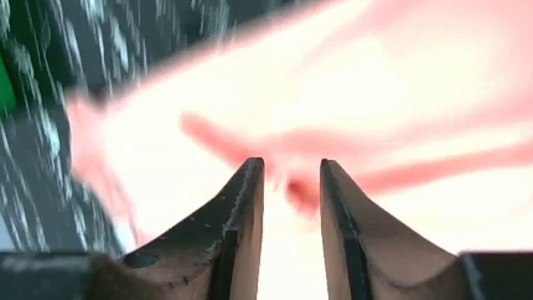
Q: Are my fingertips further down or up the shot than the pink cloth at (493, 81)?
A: Down.
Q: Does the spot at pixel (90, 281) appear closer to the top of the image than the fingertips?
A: No.
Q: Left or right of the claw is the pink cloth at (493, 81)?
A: Right.
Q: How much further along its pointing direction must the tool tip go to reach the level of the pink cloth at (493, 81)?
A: 0.076 metres.
